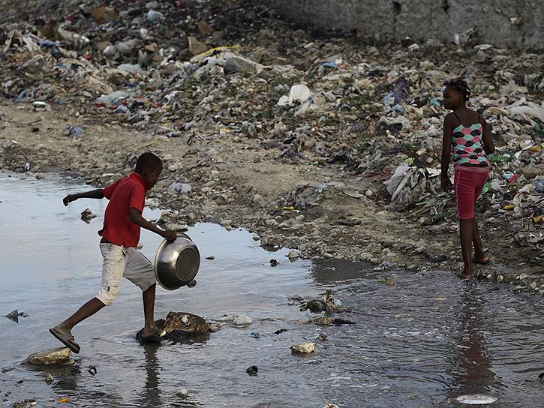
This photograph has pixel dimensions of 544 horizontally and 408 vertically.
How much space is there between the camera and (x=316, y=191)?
1480 cm

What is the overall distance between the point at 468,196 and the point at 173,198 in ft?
18.6

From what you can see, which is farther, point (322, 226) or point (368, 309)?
point (322, 226)

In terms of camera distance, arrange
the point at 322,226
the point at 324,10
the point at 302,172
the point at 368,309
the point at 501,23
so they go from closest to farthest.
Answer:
1. the point at 368,309
2. the point at 322,226
3. the point at 302,172
4. the point at 501,23
5. the point at 324,10

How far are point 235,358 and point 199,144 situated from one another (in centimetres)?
1054

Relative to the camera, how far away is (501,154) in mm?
15884

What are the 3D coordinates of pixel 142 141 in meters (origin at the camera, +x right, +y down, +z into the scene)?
(-1.56, -0.76, 20.29)

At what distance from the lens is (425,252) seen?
12.3 m

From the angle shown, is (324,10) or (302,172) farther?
(324,10)

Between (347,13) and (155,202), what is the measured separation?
12859 mm

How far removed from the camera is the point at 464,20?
24.4 m

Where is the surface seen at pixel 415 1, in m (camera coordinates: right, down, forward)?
(2.20, -3.10, 25.70)

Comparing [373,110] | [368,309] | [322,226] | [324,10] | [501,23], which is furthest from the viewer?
[324,10]

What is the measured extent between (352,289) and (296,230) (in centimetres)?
285

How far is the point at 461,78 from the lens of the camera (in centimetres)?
2191

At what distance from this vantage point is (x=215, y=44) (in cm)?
2877

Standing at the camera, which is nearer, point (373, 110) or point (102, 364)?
point (102, 364)

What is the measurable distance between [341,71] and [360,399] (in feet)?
52.0

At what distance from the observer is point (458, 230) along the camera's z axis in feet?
41.3

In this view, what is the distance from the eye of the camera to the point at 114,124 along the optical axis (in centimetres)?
2268

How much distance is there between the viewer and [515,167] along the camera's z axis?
49.3 feet

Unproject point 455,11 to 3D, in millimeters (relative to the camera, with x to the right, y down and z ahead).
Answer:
(2678, -2815, 24524)

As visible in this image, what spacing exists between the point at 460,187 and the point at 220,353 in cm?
279
